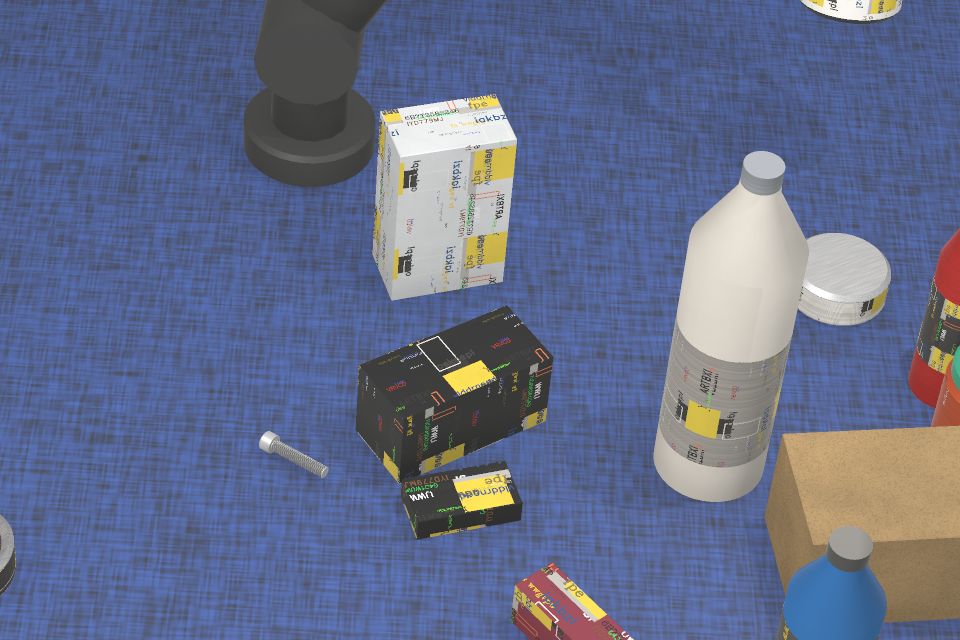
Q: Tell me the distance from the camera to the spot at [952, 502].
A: 1.97 m
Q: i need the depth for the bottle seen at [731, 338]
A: 1.96 m
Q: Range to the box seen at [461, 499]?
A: 2.04 m
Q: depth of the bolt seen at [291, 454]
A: 2.07 m
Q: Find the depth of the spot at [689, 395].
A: 2.01 m
